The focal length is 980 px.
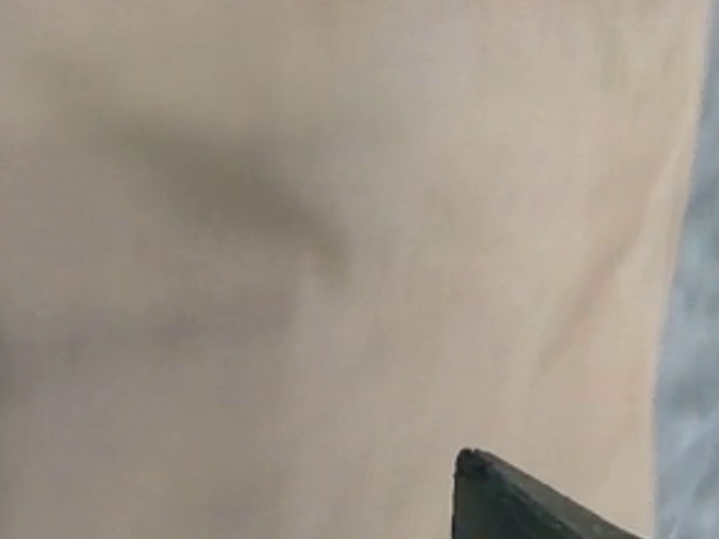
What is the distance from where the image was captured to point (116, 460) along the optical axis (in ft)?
0.849

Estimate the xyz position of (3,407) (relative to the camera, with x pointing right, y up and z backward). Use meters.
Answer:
(-0.092, -0.036, -0.241)

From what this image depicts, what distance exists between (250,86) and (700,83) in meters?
0.169

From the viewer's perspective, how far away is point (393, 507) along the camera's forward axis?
0.310 meters

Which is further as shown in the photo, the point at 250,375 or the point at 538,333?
the point at 538,333

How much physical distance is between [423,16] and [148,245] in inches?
4.17

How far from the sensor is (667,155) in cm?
35.3

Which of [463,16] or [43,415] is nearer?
[43,415]

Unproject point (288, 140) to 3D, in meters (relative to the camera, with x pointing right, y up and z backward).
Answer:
(-0.020, 0.036, -0.276)

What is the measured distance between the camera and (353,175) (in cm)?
28.8

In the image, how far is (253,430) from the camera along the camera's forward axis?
28.0 cm

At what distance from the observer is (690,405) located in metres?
0.375

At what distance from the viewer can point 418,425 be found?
1.021ft

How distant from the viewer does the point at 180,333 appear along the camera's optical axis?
265 millimetres

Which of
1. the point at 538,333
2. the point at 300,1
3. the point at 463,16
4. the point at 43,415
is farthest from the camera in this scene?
the point at 538,333

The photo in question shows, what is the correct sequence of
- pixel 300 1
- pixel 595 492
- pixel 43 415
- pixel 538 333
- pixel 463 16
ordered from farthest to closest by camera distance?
pixel 595 492
pixel 538 333
pixel 463 16
pixel 300 1
pixel 43 415

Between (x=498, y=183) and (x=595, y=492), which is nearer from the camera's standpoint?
(x=498, y=183)

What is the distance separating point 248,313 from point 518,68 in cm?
11.5

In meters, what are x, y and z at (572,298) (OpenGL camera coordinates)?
(0.069, -0.010, -0.338)

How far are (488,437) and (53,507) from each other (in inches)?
5.70

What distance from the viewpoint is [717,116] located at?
0.363m

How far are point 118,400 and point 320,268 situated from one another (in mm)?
70

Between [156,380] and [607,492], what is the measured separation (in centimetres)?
17.9
